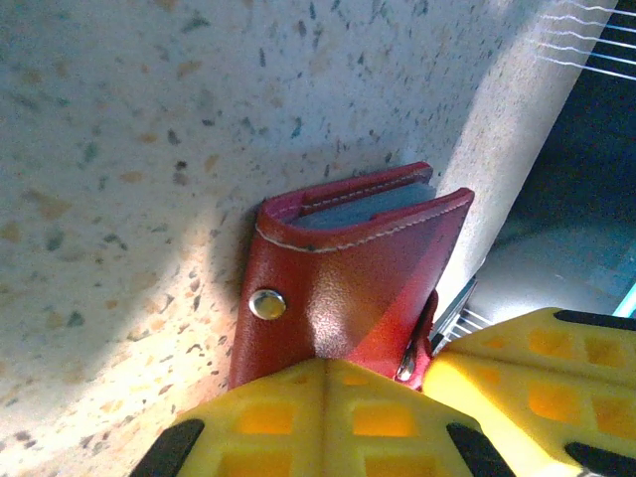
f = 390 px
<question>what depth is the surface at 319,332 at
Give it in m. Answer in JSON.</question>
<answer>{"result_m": 0.079}</answer>
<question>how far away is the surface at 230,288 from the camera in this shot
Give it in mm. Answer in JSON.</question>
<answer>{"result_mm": 74}</answer>
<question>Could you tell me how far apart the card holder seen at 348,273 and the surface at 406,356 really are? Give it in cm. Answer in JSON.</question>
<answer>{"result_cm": 7.3}</answer>
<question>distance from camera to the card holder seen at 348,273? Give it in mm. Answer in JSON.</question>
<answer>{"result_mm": 75}</answer>
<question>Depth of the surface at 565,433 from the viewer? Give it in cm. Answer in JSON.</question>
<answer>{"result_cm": 8.2}</answer>
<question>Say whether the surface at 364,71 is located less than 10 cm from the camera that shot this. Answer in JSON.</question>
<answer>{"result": true}</answer>
